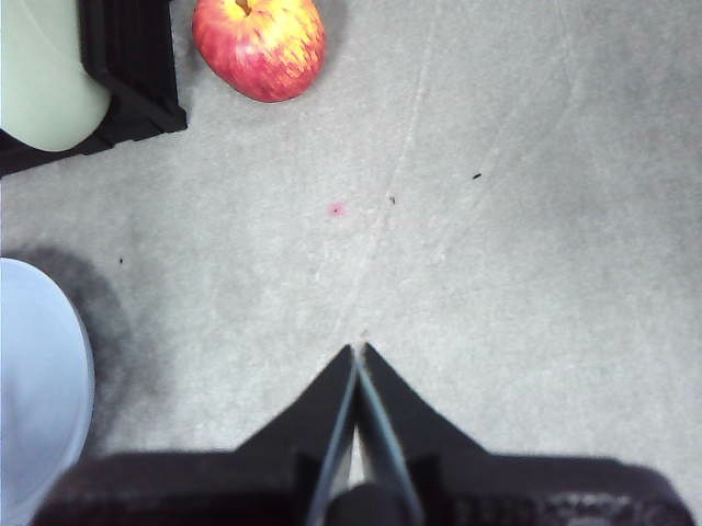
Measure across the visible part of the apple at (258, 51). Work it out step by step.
Real size ≈ 7.4 cm
Endpoints: (199, 51), (325, 51)
Apparent size = 325 - 199 = 126 px
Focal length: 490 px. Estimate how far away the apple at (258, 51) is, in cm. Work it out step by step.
Depth = focal length · real size / apparent size = 490 · 7.4 / 126 = 28.8 cm
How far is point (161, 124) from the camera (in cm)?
34.3
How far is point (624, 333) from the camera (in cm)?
26.8
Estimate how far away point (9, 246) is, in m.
0.379
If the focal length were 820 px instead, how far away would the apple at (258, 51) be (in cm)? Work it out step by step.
Depth = focal length · real size / apparent size = 820 · 7.4 / 126 = 48.2 cm
